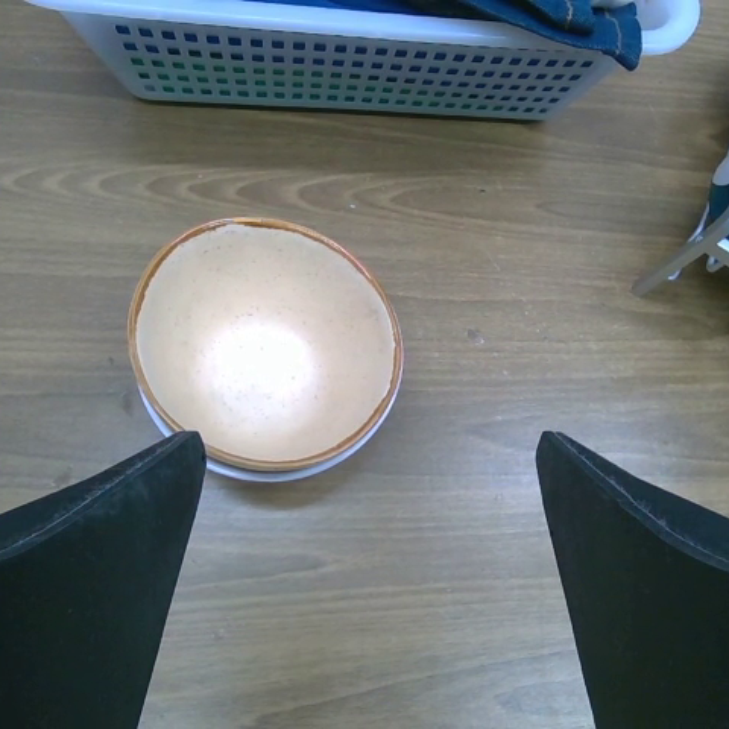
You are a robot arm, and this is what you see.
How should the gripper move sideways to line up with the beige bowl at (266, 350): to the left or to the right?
Left
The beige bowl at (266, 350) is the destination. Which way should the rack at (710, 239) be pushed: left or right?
Left
